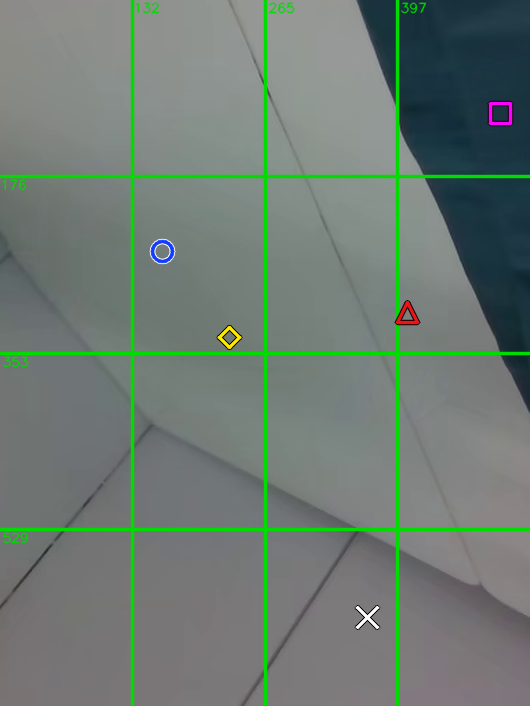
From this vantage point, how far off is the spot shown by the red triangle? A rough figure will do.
593 millimetres
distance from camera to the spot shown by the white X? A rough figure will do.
1081 millimetres
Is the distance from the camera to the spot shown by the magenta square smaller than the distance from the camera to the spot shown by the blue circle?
Yes
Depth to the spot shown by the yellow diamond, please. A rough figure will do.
845 millimetres
